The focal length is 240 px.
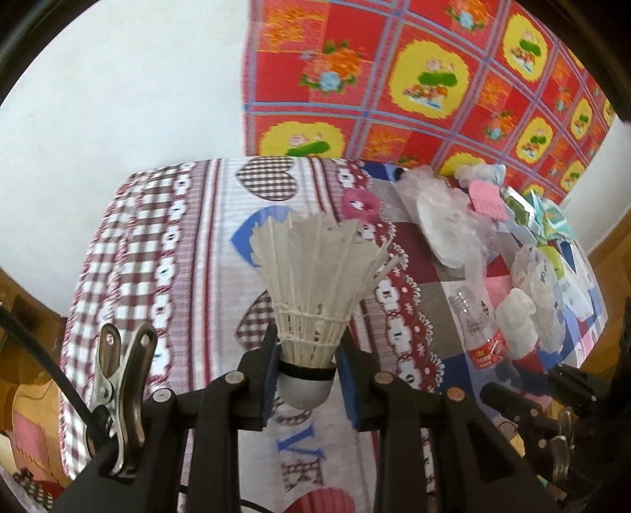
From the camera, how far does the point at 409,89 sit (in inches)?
8.47

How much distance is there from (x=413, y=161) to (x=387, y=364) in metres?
0.30

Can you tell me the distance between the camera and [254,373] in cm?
8.2

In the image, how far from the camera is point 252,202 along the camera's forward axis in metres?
0.25

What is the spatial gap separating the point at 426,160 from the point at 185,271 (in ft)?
1.21

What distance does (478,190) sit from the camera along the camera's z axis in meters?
0.28

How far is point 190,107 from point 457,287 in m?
0.36

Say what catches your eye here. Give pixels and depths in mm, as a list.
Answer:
- shuttlecock (316, 284): 101 mm
- bed cover (189, 257): 205 mm

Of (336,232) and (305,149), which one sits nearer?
(336,232)

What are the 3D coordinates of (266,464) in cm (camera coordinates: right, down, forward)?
(-2.7, 13.6, 12.8)

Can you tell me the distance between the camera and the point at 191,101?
20.5 cm

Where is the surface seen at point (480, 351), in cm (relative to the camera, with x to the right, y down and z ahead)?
(13.1, 6.1, 13.9)

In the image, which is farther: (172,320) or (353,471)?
(172,320)

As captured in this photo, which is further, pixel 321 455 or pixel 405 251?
pixel 405 251

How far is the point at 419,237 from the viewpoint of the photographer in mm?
253

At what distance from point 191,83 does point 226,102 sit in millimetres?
50

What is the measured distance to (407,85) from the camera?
210 mm

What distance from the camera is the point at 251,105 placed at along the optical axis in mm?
224
